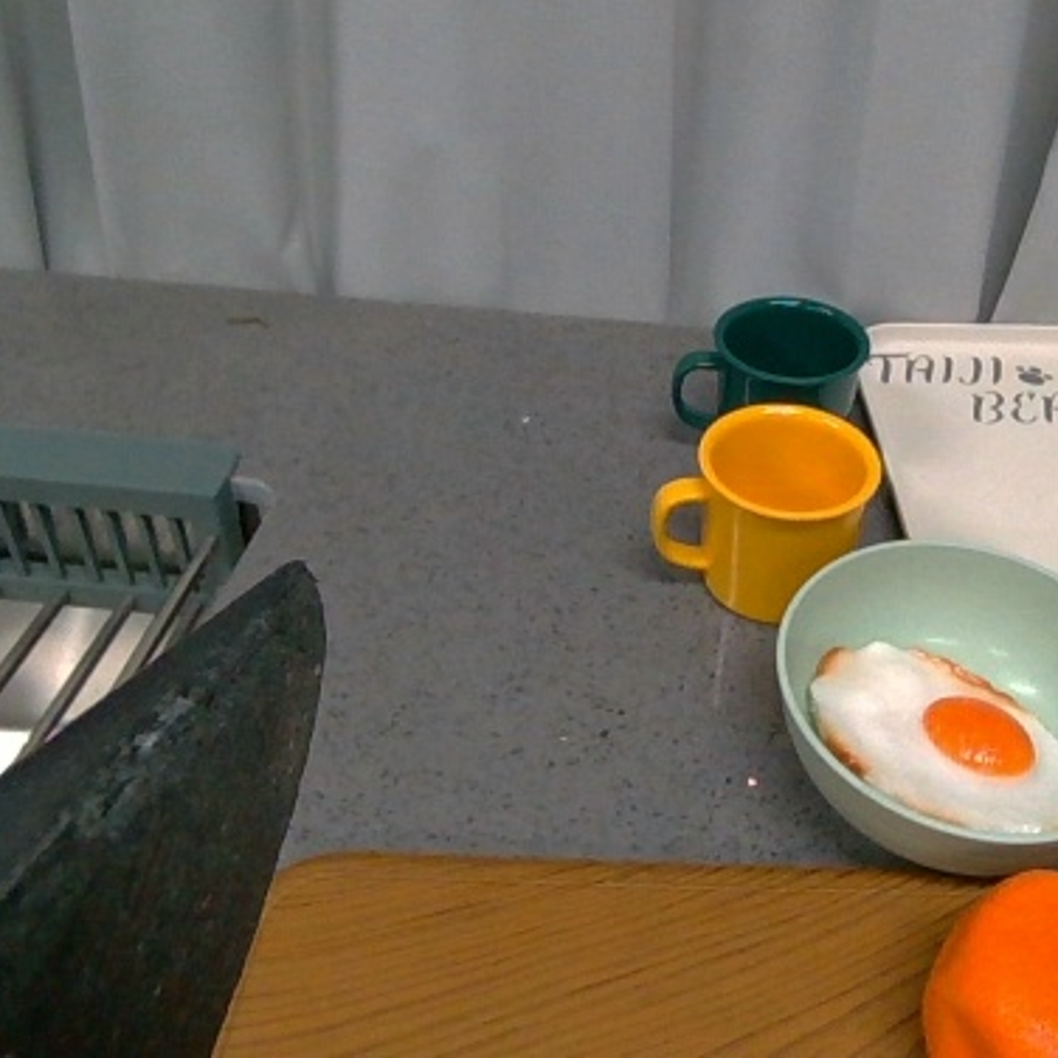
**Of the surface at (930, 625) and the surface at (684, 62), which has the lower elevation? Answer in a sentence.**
Of the surface at (930, 625) and the surface at (684, 62), the surface at (930, 625) is lower.

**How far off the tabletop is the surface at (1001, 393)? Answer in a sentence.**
Relative to the tabletop, the height of the surface at (1001, 393) is 0 millimeters.

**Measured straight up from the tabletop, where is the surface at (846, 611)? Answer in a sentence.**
Relative to the tabletop, the height of the surface at (846, 611) is 38 millimeters.

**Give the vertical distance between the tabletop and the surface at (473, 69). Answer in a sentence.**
Relative to the tabletop, the height of the surface at (473, 69) is 152 millimeters.

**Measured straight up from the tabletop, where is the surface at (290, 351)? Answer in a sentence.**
Relative to the tabletop, the height of the surface at (290, 351) is 0 millimeters.

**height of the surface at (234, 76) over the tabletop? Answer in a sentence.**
The surface at (234, 76) is 138 millimeters above the tabletop.

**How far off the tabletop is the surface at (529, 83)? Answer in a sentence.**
The surface at (529, 83) is 147 millimeters above the tabletop.

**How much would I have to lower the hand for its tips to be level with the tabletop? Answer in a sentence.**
The fingertips are 274 millimeters off the tabletop.

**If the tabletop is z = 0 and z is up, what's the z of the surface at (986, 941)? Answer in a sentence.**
Measured up from the tabletop, the surface at (986, 941) is at 63 millimeters.

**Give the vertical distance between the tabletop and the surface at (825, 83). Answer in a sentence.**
The surface at (825, 83) is 157 millimeters above the tabletop.

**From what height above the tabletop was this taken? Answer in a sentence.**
The camera is 345 millimeters above the tabletop.

